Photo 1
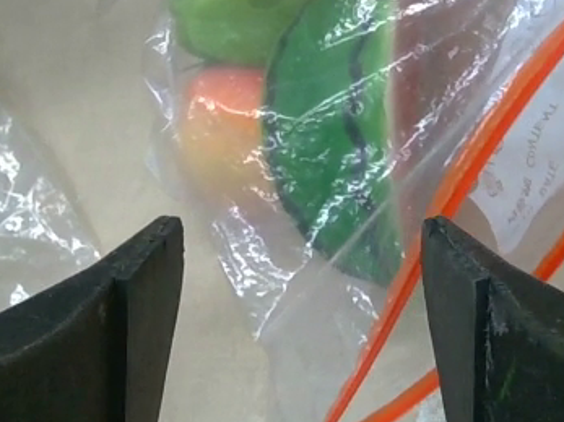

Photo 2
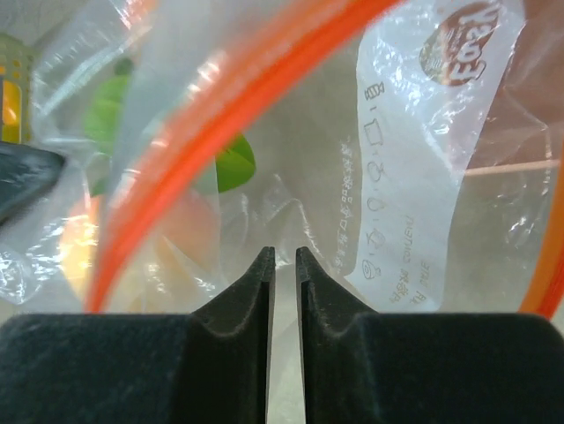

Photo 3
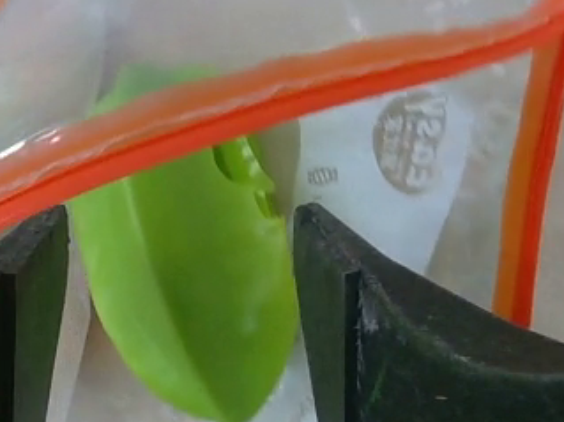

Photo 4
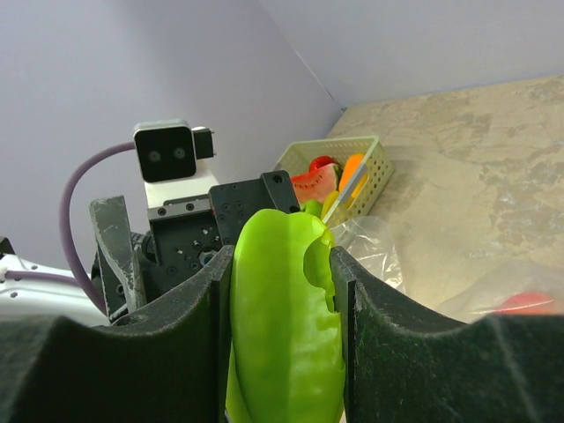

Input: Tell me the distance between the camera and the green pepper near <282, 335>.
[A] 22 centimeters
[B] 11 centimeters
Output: [B]
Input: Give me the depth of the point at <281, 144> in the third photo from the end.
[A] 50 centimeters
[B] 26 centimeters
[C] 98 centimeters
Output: [B]
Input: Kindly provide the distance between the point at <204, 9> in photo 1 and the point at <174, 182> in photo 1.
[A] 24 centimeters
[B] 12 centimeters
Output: [B]
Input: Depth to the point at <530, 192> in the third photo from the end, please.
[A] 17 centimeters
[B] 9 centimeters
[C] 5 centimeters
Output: [A]
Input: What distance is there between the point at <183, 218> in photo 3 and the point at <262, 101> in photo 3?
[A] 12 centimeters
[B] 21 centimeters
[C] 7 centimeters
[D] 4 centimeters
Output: [D]
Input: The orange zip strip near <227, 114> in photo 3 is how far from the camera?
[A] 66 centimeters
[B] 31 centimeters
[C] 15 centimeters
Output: [C]
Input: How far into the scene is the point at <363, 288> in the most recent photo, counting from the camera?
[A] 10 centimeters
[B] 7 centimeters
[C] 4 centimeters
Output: [A]
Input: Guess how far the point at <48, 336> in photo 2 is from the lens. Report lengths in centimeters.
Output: 3 centimeters
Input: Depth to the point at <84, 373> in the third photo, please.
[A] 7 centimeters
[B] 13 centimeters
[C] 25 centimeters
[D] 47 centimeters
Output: [C]
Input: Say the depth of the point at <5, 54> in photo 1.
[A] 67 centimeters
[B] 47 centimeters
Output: [B]
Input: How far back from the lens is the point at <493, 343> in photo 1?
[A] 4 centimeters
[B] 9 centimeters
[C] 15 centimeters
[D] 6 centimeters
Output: [B]
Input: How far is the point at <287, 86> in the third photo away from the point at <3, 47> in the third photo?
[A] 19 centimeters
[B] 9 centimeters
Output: [B]
